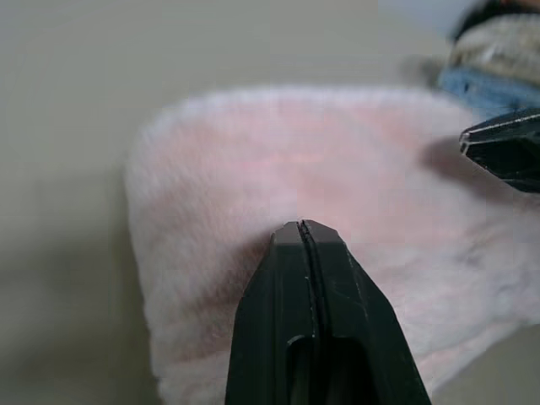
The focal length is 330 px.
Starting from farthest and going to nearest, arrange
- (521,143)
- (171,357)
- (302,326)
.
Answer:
(521,143) → (171,357) → (302,326)

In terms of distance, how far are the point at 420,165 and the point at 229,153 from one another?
0.08 meters

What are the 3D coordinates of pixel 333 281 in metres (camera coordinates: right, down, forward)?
(0.013, 0.016, 0.067)

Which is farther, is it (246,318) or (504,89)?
(504,89)

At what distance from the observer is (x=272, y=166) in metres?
0.12

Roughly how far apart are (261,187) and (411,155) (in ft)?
0.24

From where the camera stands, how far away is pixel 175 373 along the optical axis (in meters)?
0.08

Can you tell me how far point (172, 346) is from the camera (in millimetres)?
87

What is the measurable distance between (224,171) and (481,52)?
0.38m

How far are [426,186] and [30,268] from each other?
157 millimetres

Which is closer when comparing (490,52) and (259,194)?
(259,194)

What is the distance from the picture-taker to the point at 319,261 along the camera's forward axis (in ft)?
0.23

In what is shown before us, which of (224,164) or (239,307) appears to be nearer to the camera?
(239,307)

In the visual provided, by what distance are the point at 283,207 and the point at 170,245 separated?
37mm

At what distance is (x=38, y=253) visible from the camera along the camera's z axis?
126 mm

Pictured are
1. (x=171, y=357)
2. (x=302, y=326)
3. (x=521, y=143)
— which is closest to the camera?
(x=302, y=326)

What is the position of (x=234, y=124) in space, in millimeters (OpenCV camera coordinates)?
(-13, -29, 122)

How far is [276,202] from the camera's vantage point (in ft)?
0.35

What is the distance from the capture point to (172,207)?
0.11m

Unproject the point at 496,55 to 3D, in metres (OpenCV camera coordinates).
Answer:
(0.242, -0.158, 0.352)

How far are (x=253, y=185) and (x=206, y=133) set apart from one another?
2.6 cm

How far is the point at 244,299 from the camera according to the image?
0.221 ft

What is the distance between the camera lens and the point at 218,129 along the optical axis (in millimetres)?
119
